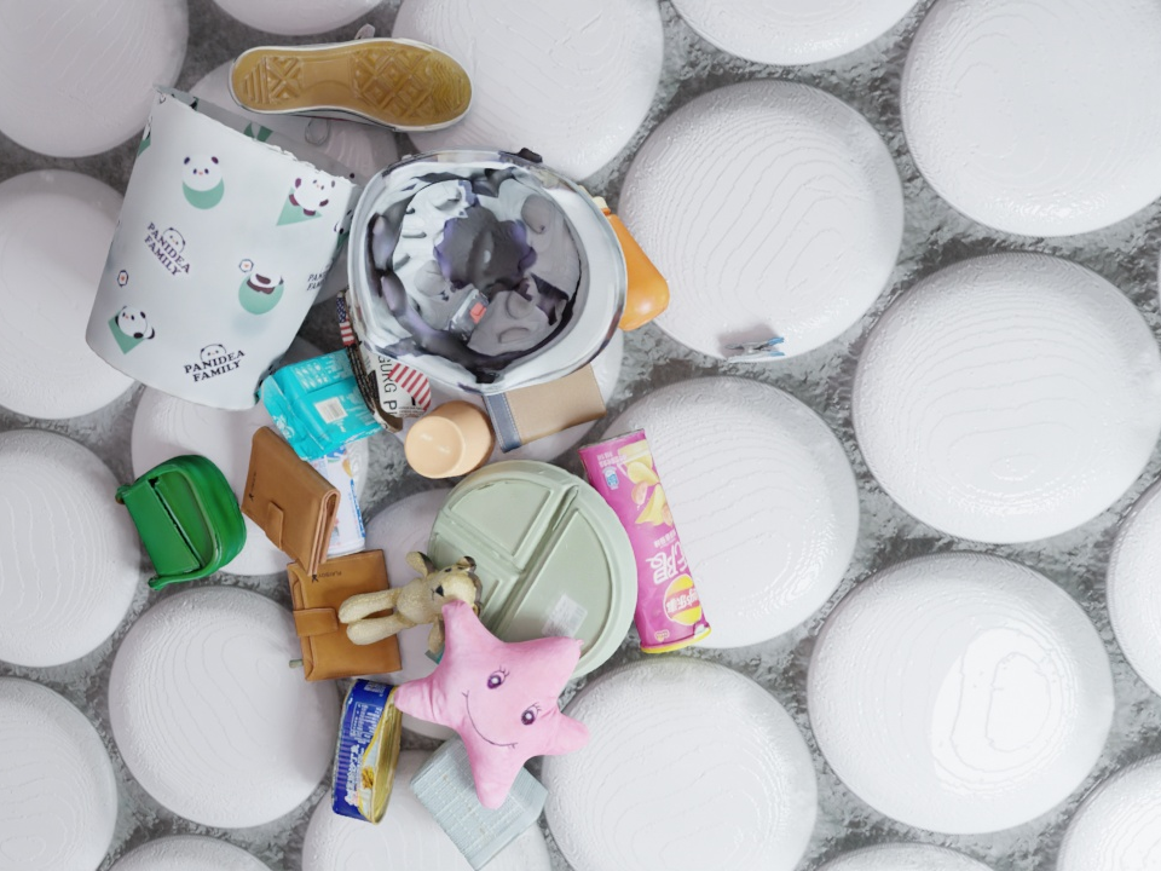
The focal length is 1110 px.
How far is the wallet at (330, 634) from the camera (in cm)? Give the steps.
Edges: (335, 557), (353, 677)
True size ≈ 12.9 cm
Size in pixels = √((353 − 335)² + (677 − 557)²) = 121 px
Depth = focal length × true size ÷ size in pixels = 1110 × 12.9 ÷ 121 = 118.3 cm
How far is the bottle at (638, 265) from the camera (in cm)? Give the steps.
Edges: (604, 198), (632, 330)
True size ≈ 13.2 cm
Size in pixels = √((632 − 604)² + (330 − 198)²) = 135 px
Depth = focal length × true size ÷ size in pixels = 1110 × 13.2 ÷ 135 = 108.5 cm
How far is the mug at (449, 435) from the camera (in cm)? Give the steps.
Edges: (403, 440), (495, 440)
True size ≈ 9.0 cm
Size in pixels = 495 − 403 = 92 px
Depth = focal length × true size ÷ size in pixels = 1110 × 9.0 ÷ 92 = 108.6 cm
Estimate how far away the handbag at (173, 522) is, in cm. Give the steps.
Edges: (162, 461), (207, 576)
True size ≈ 13.2 cm
Size in pixels = √((207 − 162)² + (576 − 461)²) = 123 px
Depth = focal length × true size ÷ size in pixels = 1110 × 13.2 ÷ 123 = 119.1 cm
